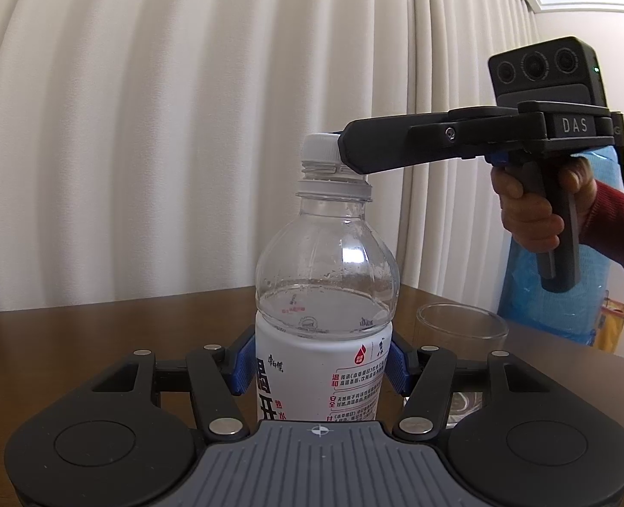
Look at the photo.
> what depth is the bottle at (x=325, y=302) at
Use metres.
Measured from the camera, the bottle at (x=325, y=302) is 0.118 metres away.
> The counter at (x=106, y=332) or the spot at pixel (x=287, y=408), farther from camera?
Comparing how far the counter at (x=106, y=332) and the spot at pixel (x=287, y=408) are from the camera, the farther is the counter at (x=106, y=332).
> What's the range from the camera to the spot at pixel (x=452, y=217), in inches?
From the lens, the spot at pixel (x=452, y=217) is about 33.9 inches away.
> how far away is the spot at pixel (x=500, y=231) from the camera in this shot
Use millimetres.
In camera coordinates, the spot at pixel (x=500, y=231) has a depth of 1131 millimetres.
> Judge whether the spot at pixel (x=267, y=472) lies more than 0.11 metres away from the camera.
No.
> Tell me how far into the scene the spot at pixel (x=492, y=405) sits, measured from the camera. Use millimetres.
The range from the camera to the spot at pixel (x=492, y=405) is 65 millimetres.
